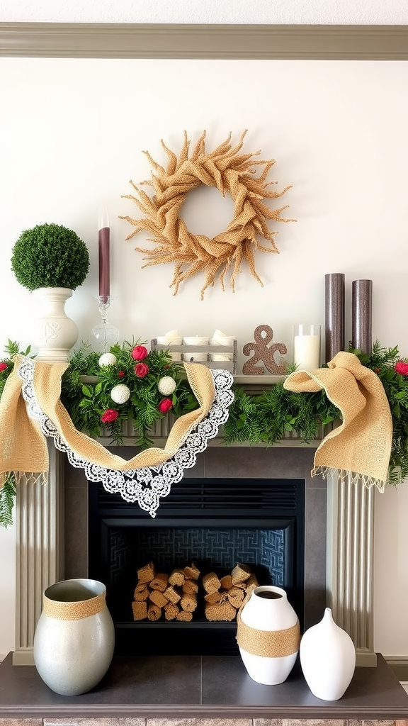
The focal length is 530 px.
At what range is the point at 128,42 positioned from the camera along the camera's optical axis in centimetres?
188

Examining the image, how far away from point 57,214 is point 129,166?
0.31 metres

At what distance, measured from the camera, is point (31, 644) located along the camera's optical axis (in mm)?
1784

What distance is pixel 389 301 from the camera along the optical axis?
1.92m

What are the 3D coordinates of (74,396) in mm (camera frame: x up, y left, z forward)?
(-106, 407, 1651)

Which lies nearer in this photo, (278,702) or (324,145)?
(278,702)

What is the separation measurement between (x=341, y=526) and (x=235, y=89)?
1.60 metres

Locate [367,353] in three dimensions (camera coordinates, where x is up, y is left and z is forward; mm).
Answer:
(33, -560, 1801)

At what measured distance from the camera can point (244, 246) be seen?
6.15ft

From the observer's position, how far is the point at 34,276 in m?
1.71

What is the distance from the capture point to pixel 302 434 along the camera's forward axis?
175 centimetres

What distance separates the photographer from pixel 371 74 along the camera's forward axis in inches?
75.0

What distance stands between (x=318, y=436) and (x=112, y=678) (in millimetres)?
1032

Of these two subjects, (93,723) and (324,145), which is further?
(324,145)

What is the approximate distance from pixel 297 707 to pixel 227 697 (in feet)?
0.68

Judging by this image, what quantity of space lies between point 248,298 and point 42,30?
3.93 ft

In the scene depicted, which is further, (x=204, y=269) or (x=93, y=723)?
(x=204, y=269)

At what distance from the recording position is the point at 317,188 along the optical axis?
1913mm

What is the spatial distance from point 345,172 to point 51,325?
3.87 ft

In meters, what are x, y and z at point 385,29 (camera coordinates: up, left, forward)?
(1.19, -0.65, 1.88)

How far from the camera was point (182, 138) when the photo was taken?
1.90 metres
